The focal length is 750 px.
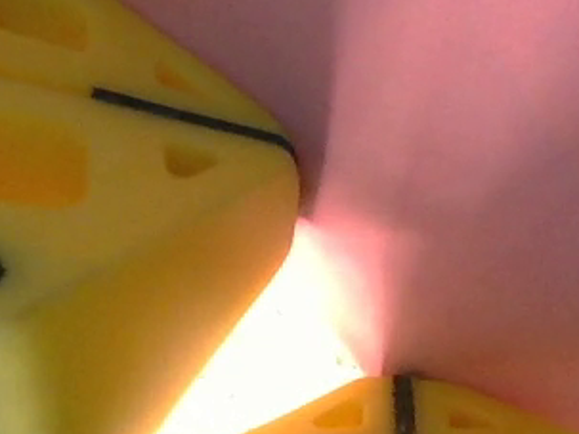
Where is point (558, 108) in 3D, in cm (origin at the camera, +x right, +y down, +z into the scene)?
(2.4, -1.0, 6.3)

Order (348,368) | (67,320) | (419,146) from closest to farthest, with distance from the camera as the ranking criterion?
(67,320) < (419,146) < (348,368)

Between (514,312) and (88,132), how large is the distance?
0.045 m

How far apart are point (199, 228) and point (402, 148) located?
0.074 feet

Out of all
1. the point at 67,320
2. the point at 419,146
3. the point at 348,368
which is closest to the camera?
the point at 67,320

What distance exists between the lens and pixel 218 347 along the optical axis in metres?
0.077

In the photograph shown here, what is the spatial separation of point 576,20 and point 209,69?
1.58 inches

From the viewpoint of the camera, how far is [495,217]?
0.238ft

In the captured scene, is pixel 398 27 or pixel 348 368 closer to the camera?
pixel 398 27

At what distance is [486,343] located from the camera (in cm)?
8.2

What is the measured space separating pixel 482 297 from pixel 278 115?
29 millimetres

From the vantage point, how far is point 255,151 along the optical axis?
75 millimetres

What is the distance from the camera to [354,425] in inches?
3.19

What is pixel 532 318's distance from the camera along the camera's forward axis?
3.01 inches

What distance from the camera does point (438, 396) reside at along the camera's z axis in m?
0.084

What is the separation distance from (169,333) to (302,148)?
0.084ft

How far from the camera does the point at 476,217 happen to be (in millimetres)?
74

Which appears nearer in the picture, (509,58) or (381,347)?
(509,58)

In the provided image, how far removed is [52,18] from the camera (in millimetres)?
80

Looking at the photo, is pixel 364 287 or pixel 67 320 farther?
pixel 364 287

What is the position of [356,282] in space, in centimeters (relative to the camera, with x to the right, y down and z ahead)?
(0.8, 0.8, 8.9)

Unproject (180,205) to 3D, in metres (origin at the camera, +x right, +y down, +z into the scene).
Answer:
(-0.009, -0.001, 0.064)

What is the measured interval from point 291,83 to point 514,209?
0.026 metres
